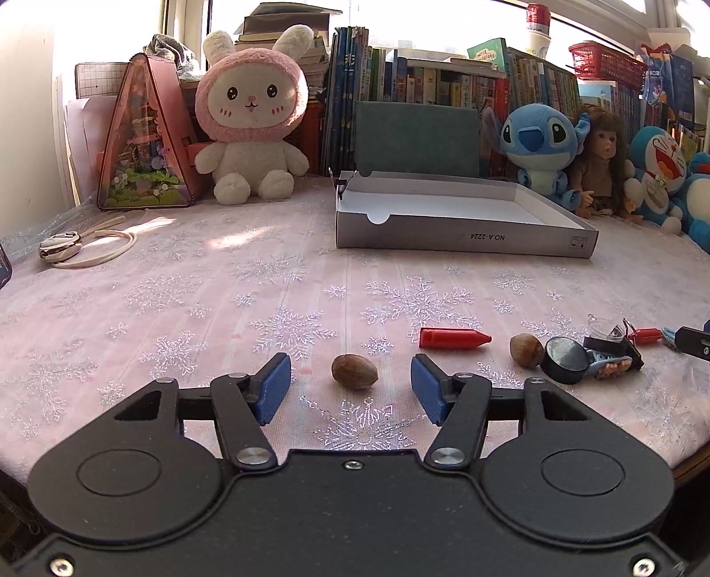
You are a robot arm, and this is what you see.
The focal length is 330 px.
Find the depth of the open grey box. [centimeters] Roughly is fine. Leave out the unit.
31
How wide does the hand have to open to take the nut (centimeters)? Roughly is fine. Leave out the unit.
2
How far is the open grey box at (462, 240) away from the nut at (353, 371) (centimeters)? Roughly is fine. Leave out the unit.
20
